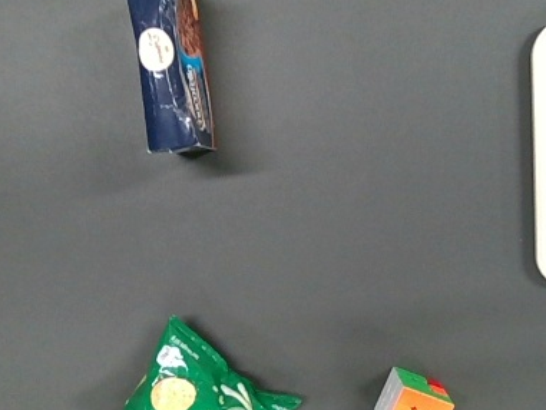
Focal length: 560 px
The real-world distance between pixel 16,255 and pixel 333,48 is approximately 0.34m.
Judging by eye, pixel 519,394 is 0.53m from the camera.
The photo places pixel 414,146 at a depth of 0.49m.
